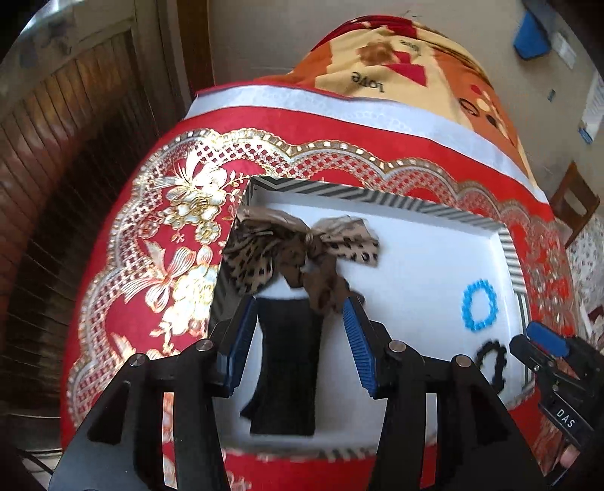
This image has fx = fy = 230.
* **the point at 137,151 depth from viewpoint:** 36.8 centimeters.
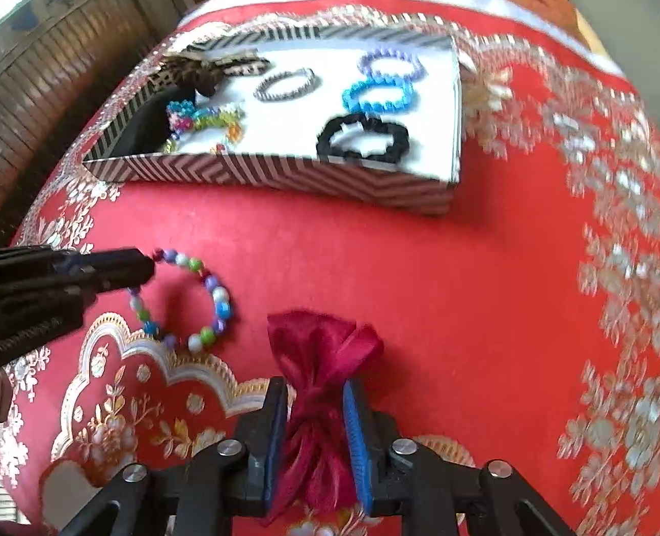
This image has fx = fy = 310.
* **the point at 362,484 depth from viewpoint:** 6.7 centimeters.
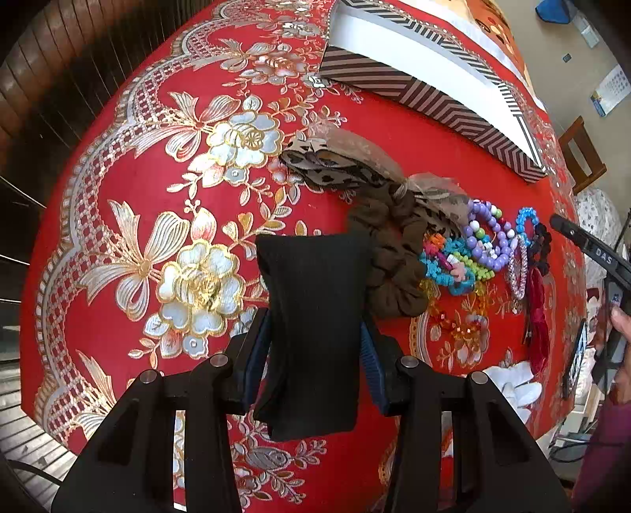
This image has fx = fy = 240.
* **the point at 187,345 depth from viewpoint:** 11.5 centimeters.
